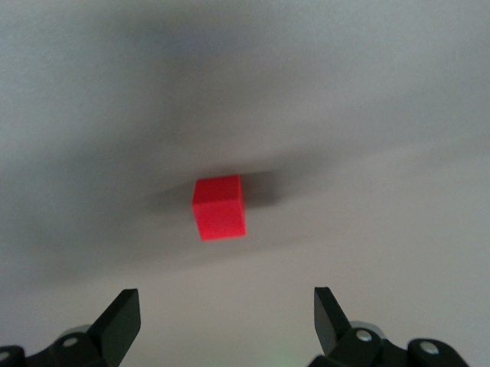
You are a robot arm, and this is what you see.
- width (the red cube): 36 millimeters
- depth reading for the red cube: 209 millimeters
